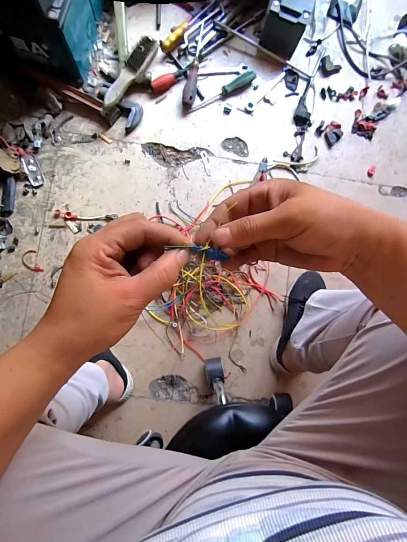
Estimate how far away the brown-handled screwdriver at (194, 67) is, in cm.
72.3
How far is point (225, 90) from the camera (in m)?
0.719
